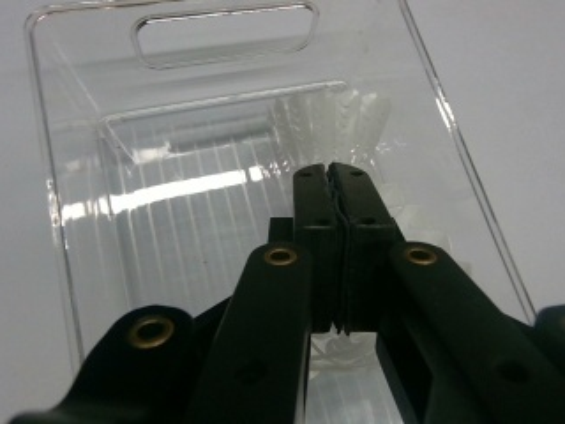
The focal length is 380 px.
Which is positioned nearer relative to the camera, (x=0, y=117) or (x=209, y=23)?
(x=0, y=117)

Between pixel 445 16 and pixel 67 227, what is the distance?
288 millimetres

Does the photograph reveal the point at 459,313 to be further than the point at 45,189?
No

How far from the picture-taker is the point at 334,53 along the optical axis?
253 mm

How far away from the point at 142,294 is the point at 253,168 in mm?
89

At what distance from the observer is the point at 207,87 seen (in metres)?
0.233

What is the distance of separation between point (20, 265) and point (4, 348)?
38mm

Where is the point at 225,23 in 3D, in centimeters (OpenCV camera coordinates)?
(-3.7, -12.2, 24.9)

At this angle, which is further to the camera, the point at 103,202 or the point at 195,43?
the point at 195,43

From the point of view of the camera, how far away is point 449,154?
0.242 meters

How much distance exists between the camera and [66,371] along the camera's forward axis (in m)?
0.179

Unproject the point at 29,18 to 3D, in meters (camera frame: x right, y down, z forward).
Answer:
(-0.147, -0.112, 0.228)

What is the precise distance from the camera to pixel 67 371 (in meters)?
0.179

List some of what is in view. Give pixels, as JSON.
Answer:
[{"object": "tray", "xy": [59, 219]}]

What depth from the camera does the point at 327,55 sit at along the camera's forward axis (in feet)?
0.827

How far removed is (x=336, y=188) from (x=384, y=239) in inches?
1.17

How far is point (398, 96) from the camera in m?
0.250

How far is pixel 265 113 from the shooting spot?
0.233 metres
